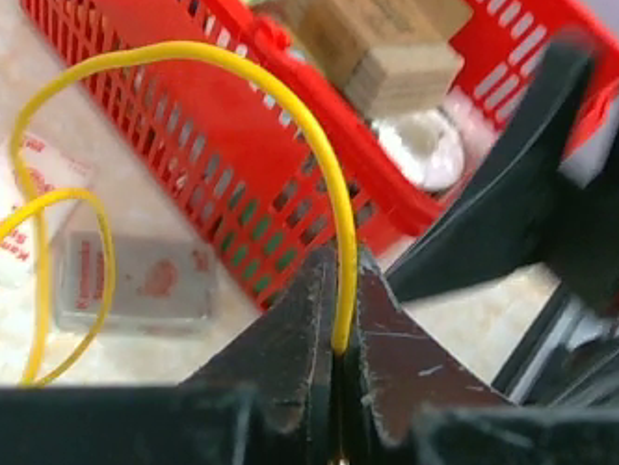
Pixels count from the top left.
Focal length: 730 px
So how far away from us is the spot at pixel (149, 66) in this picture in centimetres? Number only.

53

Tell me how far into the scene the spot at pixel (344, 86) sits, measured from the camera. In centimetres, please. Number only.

59

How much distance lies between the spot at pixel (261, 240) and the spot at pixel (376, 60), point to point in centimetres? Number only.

17

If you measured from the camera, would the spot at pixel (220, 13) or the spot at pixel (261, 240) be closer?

spot at pixel (220, 13)

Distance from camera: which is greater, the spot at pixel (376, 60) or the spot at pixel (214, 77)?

spot at pixel (376, 60)

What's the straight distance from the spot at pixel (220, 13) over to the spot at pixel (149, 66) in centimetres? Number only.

12

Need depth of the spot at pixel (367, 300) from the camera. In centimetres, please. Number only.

11

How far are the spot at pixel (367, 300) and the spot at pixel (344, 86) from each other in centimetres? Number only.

50

